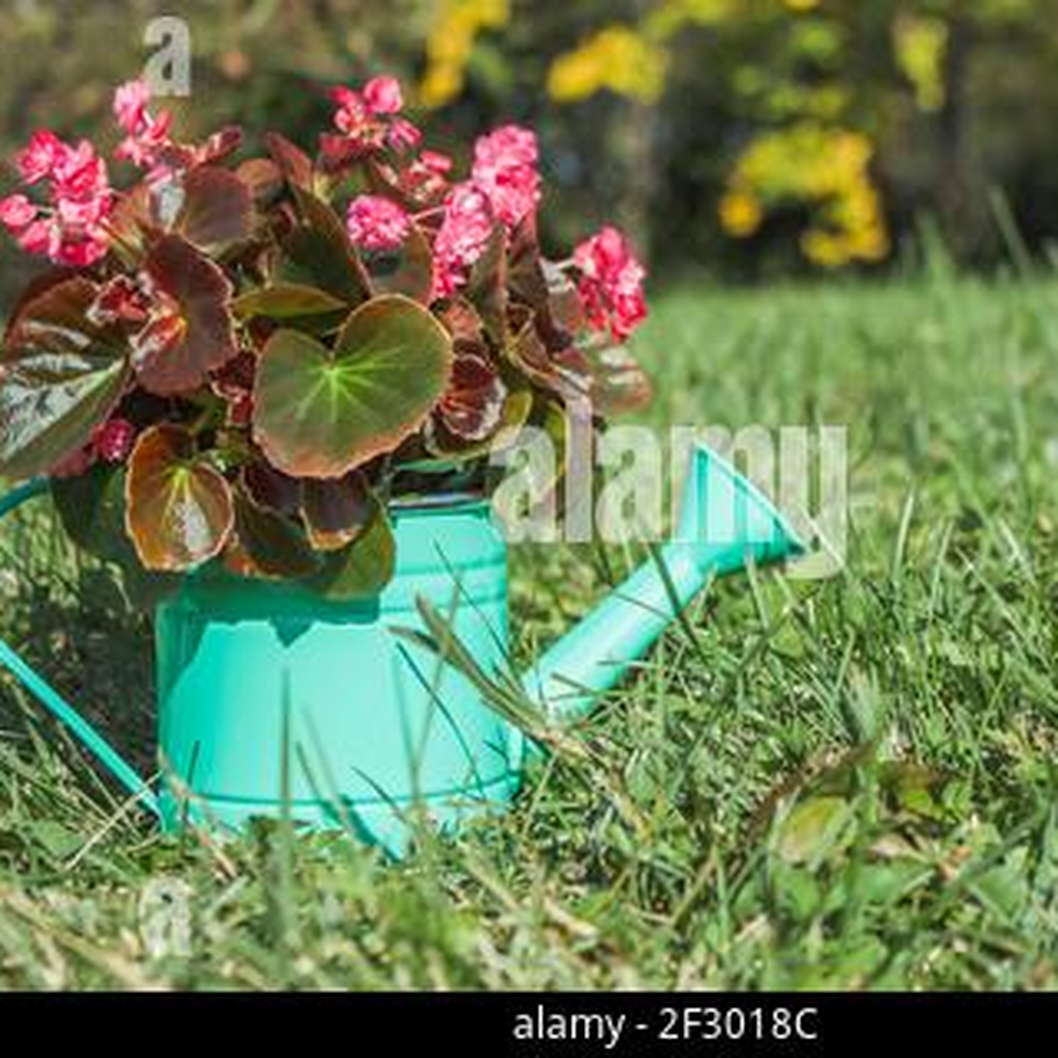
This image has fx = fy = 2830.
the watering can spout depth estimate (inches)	41.7
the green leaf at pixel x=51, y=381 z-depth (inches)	36.7
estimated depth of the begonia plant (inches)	36.2
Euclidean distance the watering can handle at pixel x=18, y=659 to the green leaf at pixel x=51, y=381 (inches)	4.3
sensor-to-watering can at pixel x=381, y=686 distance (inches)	38.0
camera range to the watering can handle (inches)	38.8
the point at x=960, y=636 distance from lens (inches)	41.6
